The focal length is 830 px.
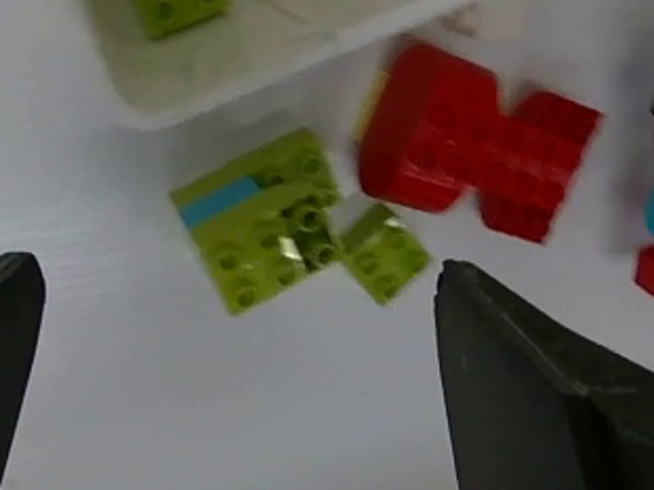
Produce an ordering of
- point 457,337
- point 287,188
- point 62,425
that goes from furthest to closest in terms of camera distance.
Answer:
point 62,425 → point 287,188 → point 457,337

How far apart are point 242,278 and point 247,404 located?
0.112 m

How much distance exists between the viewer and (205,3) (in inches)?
11.20

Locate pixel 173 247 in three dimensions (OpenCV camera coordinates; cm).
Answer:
(-6.4, 0.1, 34.2)

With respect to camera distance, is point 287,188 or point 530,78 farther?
point 530,78

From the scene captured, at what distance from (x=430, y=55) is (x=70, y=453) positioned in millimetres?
229

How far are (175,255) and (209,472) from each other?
11.3 cm

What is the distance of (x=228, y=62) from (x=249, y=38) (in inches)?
0.65

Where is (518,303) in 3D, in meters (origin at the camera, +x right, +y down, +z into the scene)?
(0.027, 0.008, 0.120)

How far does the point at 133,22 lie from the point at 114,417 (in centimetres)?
17.4

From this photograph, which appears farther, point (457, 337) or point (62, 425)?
point (62, 425)

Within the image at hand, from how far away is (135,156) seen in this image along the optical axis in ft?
1.053

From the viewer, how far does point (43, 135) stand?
0.999ft

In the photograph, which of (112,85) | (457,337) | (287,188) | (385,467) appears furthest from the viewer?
(385,467)

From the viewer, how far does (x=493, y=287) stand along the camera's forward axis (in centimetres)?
12.8

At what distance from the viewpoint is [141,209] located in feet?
1.085

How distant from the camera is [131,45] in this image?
0.942ft

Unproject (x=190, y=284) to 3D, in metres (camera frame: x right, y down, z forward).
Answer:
(-0.059, 0.017, 0.351)

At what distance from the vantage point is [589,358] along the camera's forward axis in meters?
0.099

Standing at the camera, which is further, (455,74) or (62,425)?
(62,425)

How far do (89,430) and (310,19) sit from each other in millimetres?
210

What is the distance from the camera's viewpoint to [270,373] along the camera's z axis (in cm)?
38.4

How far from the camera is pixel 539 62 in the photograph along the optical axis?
1.219 feet
